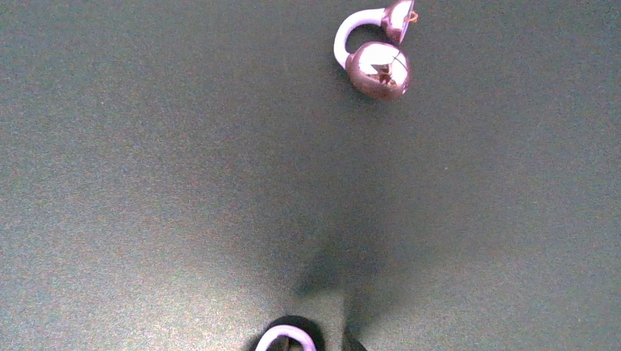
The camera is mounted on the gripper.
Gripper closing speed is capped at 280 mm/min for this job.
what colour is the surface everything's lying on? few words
dark grey or black
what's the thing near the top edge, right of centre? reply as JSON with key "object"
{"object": "C-shaped purple clip with shiny rounded ends, possibly a clip-on earbud"}
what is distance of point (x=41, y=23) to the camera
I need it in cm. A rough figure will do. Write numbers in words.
Ten centimetres
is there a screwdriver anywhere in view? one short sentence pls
No, there's no screwdriver in view.
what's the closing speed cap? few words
280 mm/min
